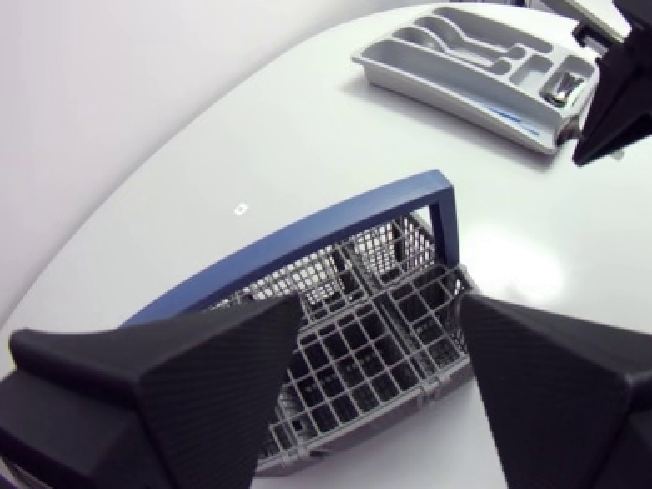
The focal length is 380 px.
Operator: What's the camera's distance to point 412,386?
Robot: 219 mm.
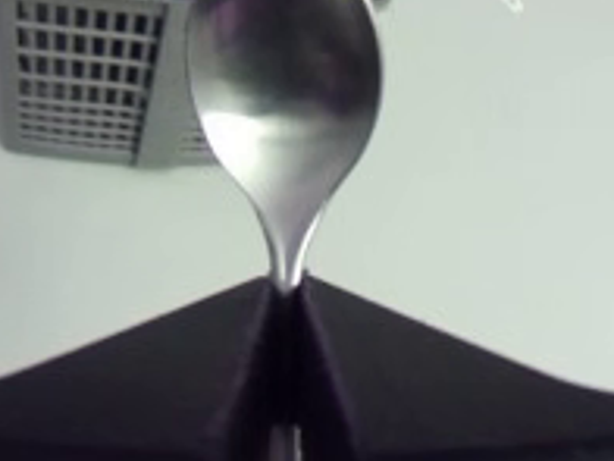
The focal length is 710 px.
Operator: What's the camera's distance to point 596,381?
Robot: 351 mm.
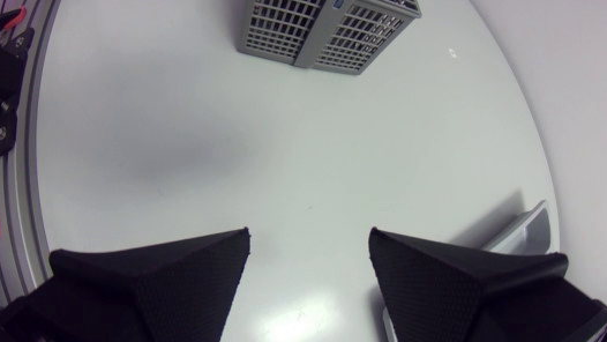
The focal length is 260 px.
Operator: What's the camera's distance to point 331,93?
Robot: 277 mm.
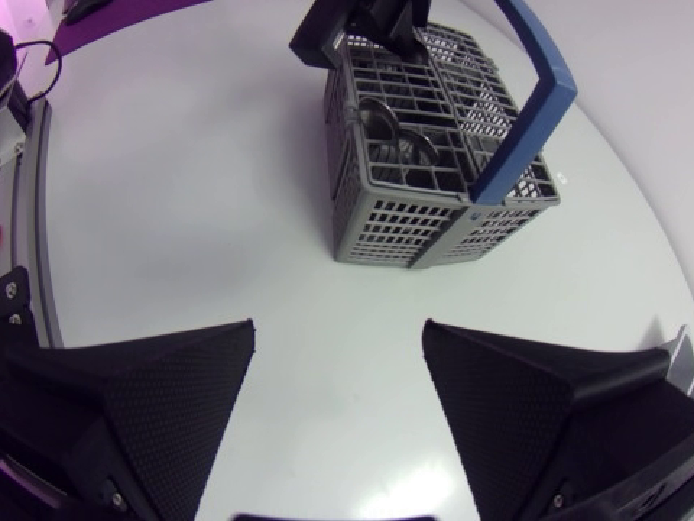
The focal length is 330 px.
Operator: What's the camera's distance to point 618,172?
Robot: 444 mm.
